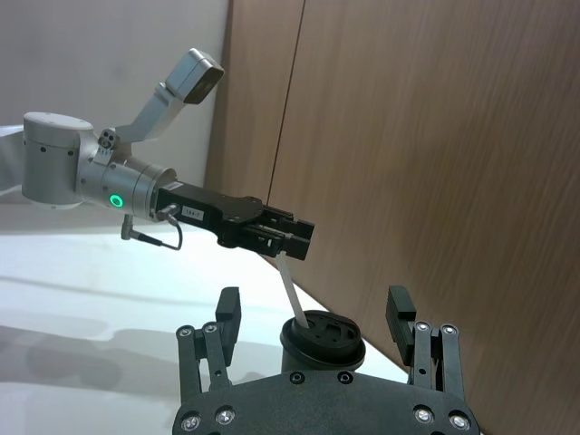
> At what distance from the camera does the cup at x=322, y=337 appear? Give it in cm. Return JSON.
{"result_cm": 35.7}
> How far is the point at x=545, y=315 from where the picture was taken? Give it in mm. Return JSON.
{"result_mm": 368}
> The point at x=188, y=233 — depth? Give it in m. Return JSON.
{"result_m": 0.872}
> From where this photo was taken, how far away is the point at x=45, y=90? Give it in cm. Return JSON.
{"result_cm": 80.7}
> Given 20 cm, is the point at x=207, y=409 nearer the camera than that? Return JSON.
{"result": true}
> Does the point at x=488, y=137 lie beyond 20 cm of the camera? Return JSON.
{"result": true}
